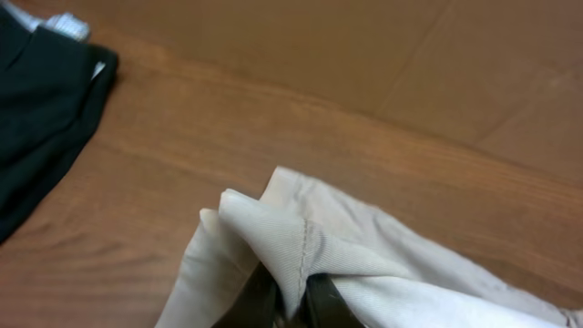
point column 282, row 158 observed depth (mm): 344
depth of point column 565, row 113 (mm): 332
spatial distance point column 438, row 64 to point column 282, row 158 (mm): 200
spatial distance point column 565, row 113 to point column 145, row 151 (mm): 468
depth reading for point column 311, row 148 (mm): 359
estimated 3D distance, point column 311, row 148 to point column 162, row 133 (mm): 171
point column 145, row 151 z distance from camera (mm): 313
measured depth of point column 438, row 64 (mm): 321
